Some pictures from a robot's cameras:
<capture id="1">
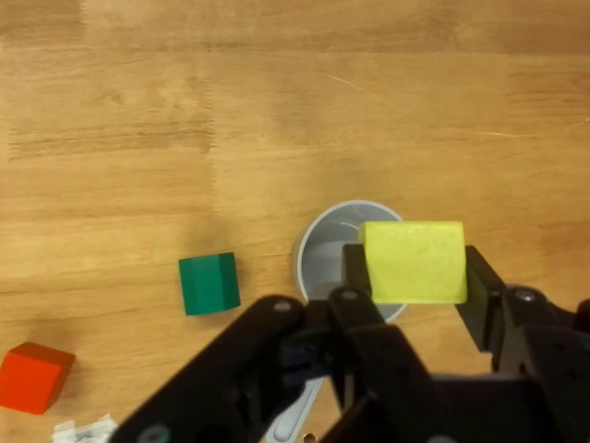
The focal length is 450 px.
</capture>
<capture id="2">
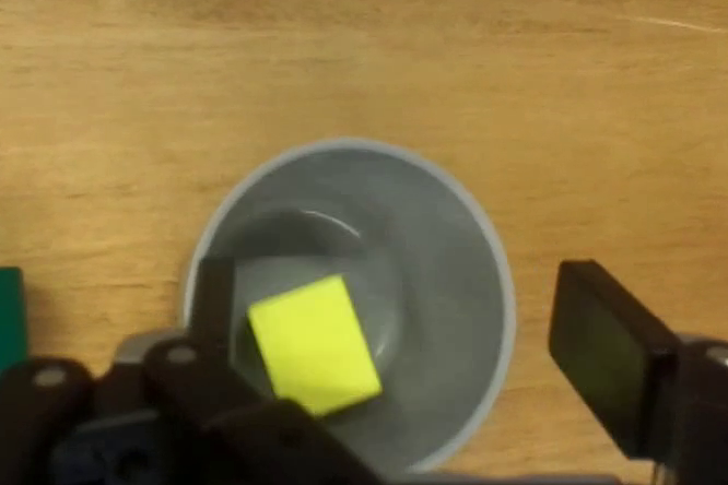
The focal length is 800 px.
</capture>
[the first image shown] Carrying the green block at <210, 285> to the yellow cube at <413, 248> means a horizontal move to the right in the frame.
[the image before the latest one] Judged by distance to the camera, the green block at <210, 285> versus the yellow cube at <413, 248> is farther.
